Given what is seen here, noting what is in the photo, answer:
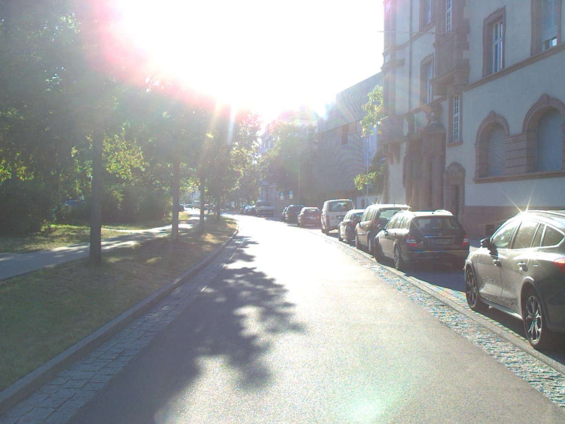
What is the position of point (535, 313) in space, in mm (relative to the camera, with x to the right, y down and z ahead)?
(2948, 1124, 7015)

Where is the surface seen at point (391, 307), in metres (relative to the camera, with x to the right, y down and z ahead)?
(1.69, 1.41, 9.43)

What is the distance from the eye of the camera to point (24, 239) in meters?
19.5

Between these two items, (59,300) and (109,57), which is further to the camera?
(109,57)

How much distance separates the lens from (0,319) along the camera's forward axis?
7469 millimetres

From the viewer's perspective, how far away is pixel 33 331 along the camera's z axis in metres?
6.98

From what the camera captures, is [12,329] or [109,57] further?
[109,57]

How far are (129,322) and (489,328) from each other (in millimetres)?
4748

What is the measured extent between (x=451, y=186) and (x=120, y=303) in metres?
23.6

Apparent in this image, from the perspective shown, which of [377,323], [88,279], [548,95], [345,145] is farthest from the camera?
[345,145]

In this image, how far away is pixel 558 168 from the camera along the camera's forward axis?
21.3 m

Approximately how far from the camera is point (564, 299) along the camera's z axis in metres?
6.32

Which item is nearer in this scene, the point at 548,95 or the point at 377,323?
the point at 377,323

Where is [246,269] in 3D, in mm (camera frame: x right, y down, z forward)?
(-876, 1337, 15047)

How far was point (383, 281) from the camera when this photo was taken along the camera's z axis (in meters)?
13.0

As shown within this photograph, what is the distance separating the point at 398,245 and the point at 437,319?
714cm

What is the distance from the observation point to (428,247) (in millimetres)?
14798

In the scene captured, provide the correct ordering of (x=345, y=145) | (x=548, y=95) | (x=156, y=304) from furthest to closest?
(x=345, y=145), (x=548, y=95), (x=156, y=304)

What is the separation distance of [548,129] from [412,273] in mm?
10812

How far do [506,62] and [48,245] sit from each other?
60.1ft

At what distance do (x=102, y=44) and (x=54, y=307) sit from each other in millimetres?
5572

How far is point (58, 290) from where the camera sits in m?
9.67

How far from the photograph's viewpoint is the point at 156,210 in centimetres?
4680
